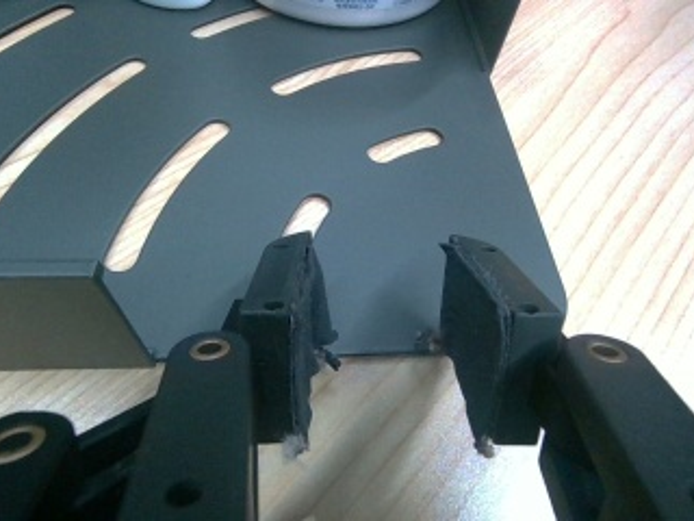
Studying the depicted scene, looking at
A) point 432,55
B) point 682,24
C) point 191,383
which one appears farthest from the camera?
point 682,24

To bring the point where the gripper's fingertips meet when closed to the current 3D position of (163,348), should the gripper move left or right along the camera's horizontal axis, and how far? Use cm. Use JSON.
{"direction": "left", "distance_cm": 4.5}

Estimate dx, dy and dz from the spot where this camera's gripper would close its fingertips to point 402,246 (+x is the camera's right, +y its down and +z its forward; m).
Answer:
(0.007, -0.010, 0.010)

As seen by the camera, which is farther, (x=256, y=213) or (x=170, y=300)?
(x=256, y=213)

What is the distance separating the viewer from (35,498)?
0.142 feet

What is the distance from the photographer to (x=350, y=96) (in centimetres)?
15.2

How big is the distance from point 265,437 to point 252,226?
6.2 centimetres

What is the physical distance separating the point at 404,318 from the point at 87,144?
100mm

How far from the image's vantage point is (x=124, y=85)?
0.472ft

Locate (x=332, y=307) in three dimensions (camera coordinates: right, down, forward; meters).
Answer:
(-0.003, 0.011, 0.112)

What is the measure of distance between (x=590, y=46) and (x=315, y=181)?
131 mm

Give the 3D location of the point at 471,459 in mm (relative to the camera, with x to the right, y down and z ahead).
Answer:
(26, 42, 99)

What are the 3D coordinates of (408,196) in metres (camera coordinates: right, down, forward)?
(0.017, -0.018, 0.133)

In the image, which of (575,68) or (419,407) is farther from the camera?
(575,68)

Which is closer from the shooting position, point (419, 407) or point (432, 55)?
point (419, 407)

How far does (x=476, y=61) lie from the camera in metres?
0.17

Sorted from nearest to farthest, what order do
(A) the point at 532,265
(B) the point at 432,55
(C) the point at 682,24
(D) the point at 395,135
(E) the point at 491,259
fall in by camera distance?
(E) the point at 491,259 → (A) the point at 532,265 → (D) the point at 395,135 → (B) the point at 432,55 → (C) the point at 682,24

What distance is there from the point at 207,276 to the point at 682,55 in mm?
203

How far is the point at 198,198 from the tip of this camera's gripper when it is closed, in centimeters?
5.4

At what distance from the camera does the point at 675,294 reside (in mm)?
127

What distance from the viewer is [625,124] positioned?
161 mm

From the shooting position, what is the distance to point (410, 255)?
0.399 ft

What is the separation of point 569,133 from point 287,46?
100 mm

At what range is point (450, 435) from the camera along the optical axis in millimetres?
101

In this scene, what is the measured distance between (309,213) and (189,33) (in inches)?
3.39

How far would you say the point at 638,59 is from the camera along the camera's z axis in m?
0.18

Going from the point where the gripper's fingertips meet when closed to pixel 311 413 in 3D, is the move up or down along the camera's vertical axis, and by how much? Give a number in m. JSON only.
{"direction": "down", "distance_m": 0.025}
